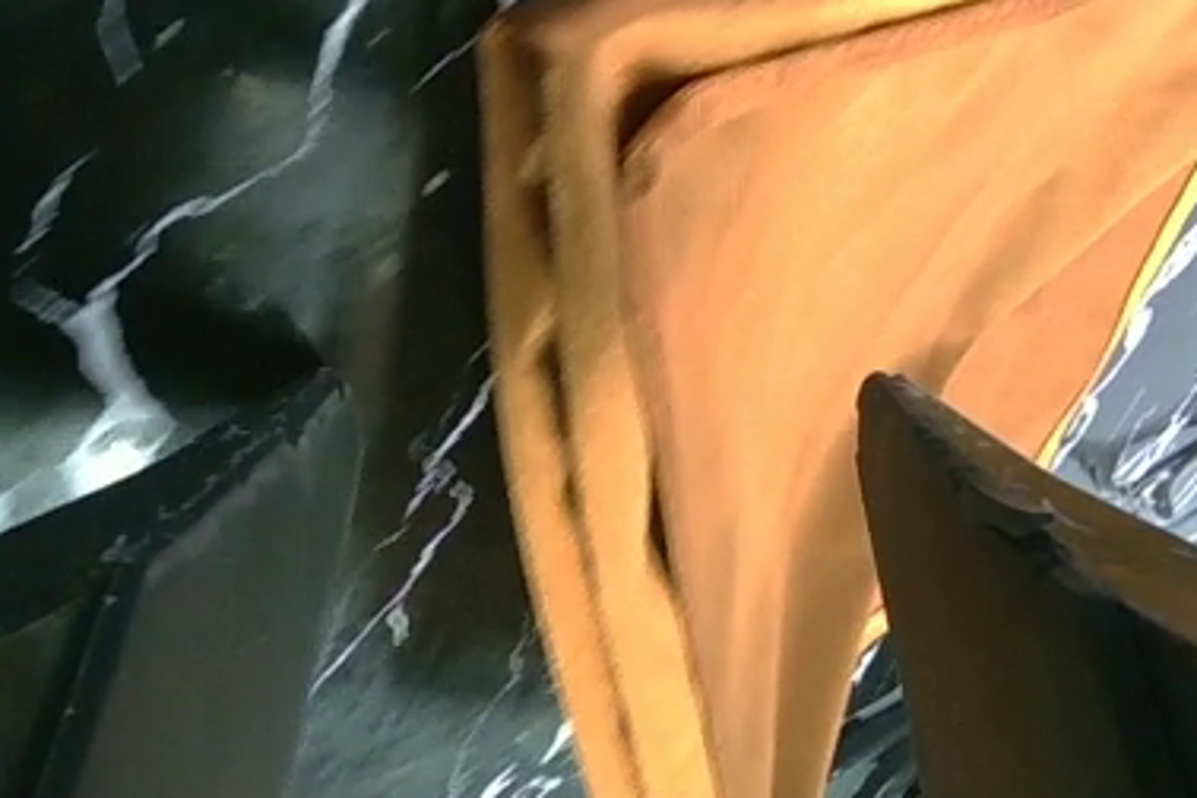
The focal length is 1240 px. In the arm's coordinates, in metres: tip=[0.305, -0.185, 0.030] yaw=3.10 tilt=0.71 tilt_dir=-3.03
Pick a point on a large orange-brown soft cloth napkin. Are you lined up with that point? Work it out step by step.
Large orange-brown soft cloth napkin: pixel (805, 166)
Where the gripper would land if lowered vertically: (564, 365)
Error right in the picture ≈ 0.048 m
Error up in the picture ≈ 0.003 m
Picture right, in the arm's axes = (cos(yaw), sin(yaw)) = (cos(3.10), sin(3.10)) = (-0.999, 0.042)
Picture up, in the arm's axes = (-sin(yaw), cos(yaw)) = (-0.042, -0.999)
Move = error right × picture right + error up × picture up = 0.048 × (-0.999, 0.042) + 0.003 × (-0.042, -0.999) = (-0.048, -0.001) m
New position = tip + move = (0.305, -0.185) + (-0.048, -0.001) = (0.257, -0.186) m
Length of the move = √((-0.048)² + (-0.001)²) = 0.048 m
Lined up (within 0.02 m)? 0.048 ≥ 0.02, so no
